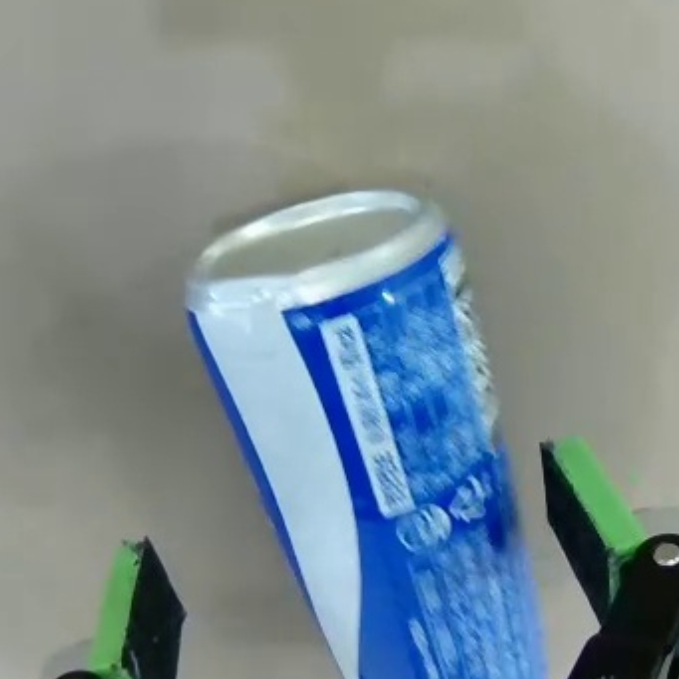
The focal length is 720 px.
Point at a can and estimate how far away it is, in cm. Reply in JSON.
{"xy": [335, 325], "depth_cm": 11.6}
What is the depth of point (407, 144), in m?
0.15
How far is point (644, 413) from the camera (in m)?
0.17
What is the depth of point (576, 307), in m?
0.16
